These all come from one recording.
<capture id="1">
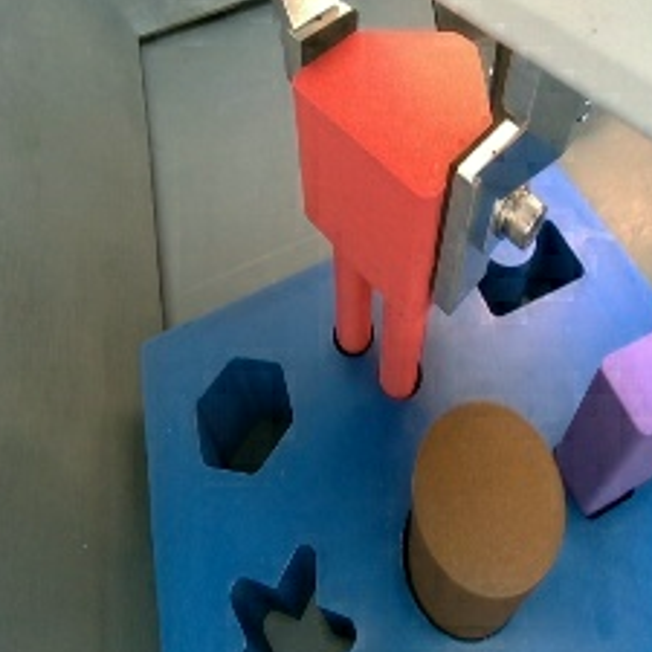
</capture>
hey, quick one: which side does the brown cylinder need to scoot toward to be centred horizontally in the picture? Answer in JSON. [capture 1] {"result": "left"}
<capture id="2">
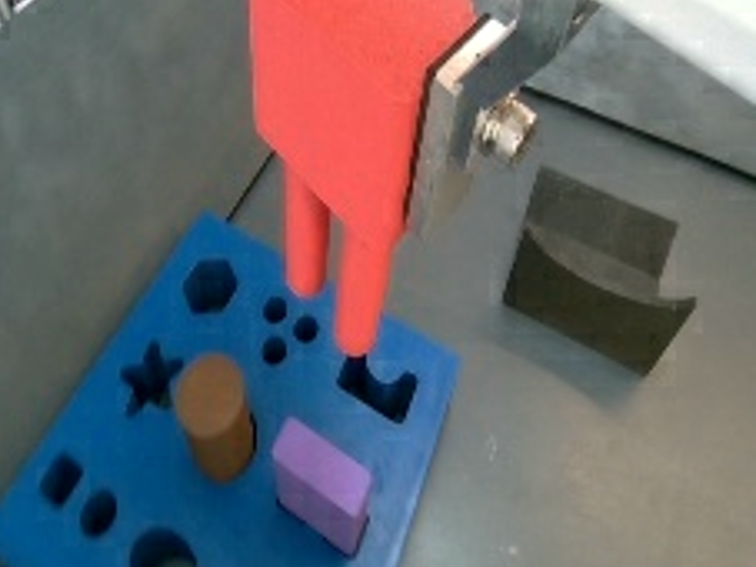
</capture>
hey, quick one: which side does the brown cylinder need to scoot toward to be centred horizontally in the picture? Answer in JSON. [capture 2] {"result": "right"}
